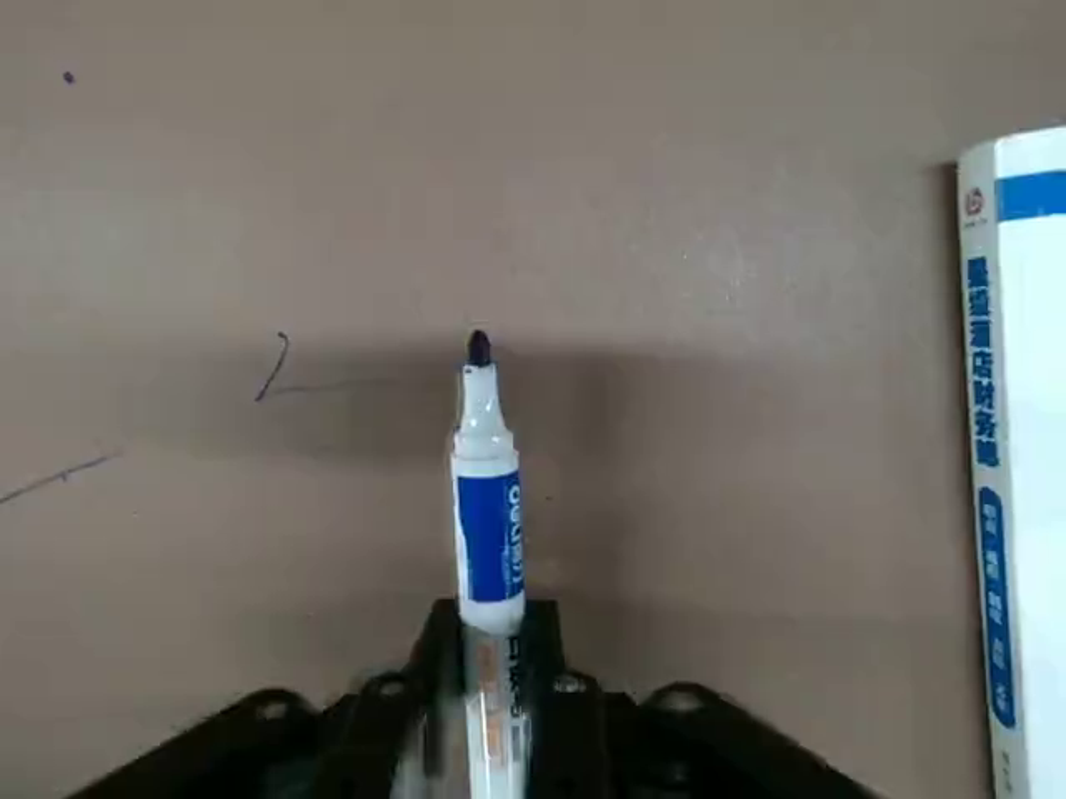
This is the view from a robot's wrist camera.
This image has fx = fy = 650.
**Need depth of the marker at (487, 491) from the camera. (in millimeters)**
About 133 mm.

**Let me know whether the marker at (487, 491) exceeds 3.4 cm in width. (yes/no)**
No.

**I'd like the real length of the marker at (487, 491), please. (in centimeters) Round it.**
About 7 cm.

